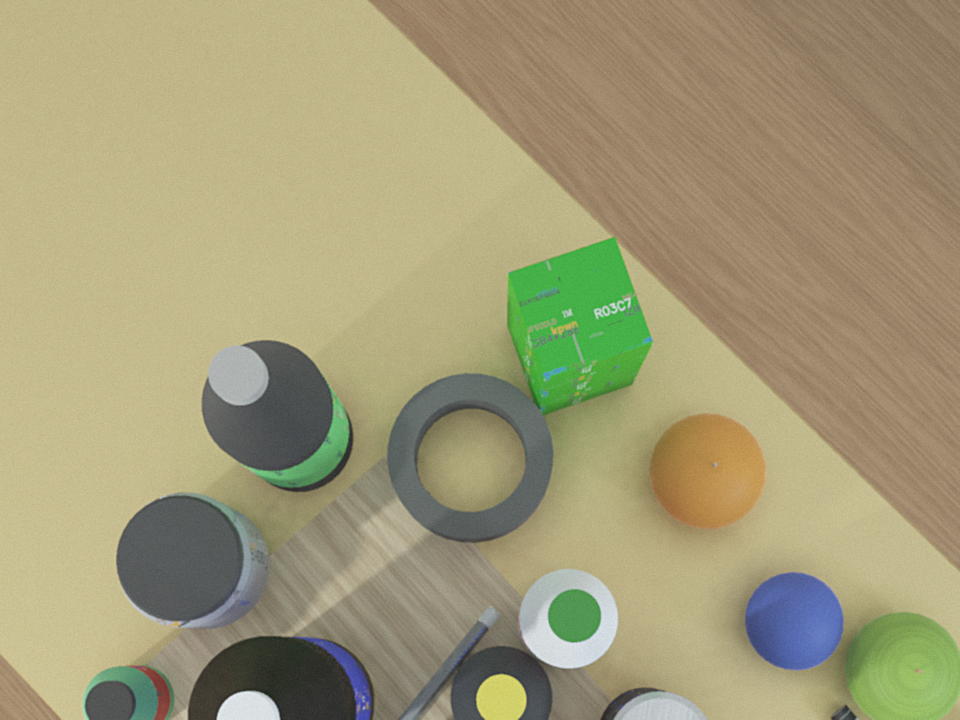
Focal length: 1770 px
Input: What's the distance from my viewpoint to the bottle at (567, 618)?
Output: 99.4 centimetres.
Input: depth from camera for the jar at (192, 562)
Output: 111.3 centimetres.
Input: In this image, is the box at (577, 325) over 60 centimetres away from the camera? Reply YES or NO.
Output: YES.
